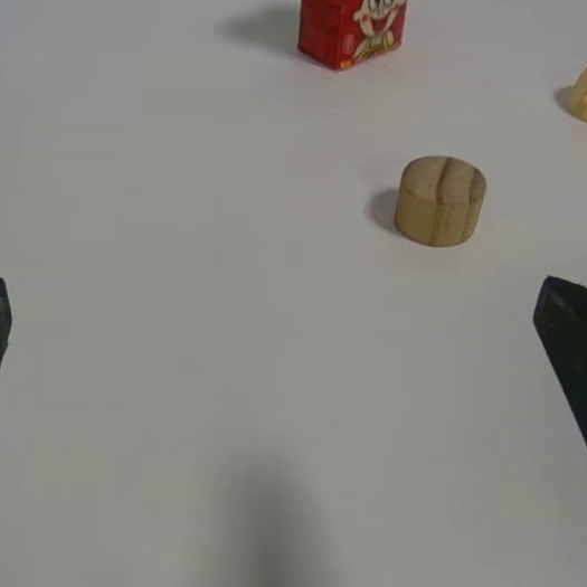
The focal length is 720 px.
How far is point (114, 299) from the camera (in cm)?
26.4
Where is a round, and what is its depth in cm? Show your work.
Position in the image: (442, 199)
Edge pixels: (427, 245), (451, 158)
Size in the image = sqrt((451 - 427)**2 + (245 - 158)**2) = 90 px
Actual size ~ 3.5 cm
Depth = focal length * actual size / size in the image = 720 * 3.5 / 90 = 28.0 cm
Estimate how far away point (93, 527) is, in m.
0.20
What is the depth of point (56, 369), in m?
0.24
